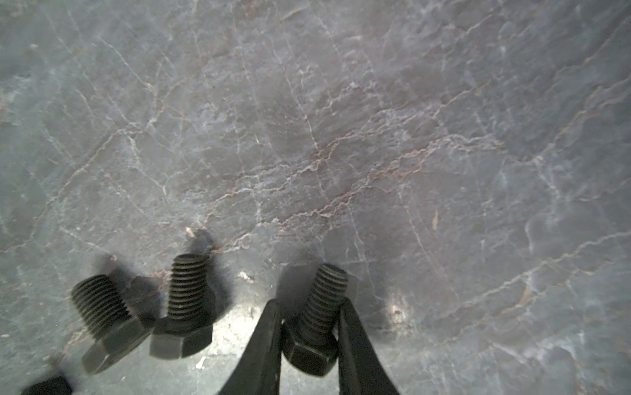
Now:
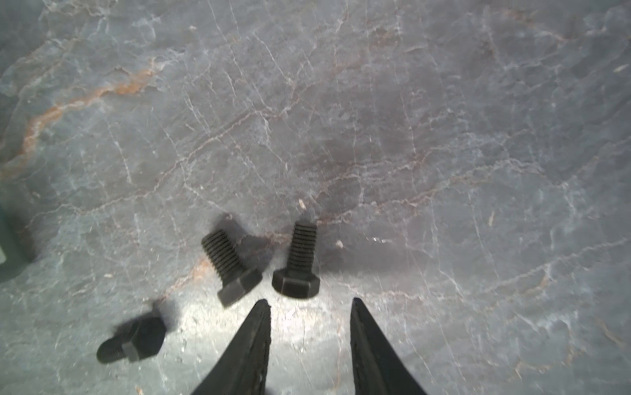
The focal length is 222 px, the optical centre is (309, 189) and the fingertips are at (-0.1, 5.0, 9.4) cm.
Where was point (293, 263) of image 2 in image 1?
[172, 312]
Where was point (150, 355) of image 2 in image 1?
out of view
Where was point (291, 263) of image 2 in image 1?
[170, 311]
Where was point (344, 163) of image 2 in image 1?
[230, 175]
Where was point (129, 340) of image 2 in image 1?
out of view
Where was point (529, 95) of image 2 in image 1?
[465, 42]
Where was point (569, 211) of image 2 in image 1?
[550, 195]
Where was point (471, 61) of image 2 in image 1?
[373, 13]
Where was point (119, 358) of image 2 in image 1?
out of view
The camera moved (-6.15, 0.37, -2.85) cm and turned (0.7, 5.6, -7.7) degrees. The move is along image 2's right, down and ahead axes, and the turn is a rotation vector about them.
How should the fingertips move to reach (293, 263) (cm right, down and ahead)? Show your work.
Same point in image 1: (172, 312)
Lens distortion: small
Corrected for the turn = (172, 312) rotated by (-0.7, -5.6, 7.7) degrees = (122, 302)
Disparity in x = 122 − 293 = -171 px
Pixels from centre = 122 − 309 = -187 px
Depth = (focal length × move right − pixels from centre × move ahead) ÷ disparity = (222 × (-6.15) − (-187) × (-2.85)) ÷ (-171) = (-1365.3 − 532.95) ÷ (-171) = -1898.25 ÷ (-171) = 11.1 cm
Right of the camera ≈ -0.8 cm
Down from the camera ≈ 3.5 cm
From the fingertips = (right, down, depth) − fingertips = (-0.8, 3.5, 11.1) − (-0.1, 5.0, 9.4) = (-0.7, -1.5, 1.7) cm
Would the fingertips close on that exact spot? no
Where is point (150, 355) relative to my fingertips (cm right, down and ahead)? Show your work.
Same point in image 1: out of view, so can't triangulate
Estimated depth ≈ 11.6 cm
Right of the camera ≈ -8.4 cm
Down from the camera ≈ 8.2 cm
From the fingertips = (right, down, depth) − fingertips = (-8.4, 8.2, 11.6) − (-0.1, 5.0, 9.4) = (-8.3, 3.2, 2.2) cm
Would the fingertips close on that exact spot? no
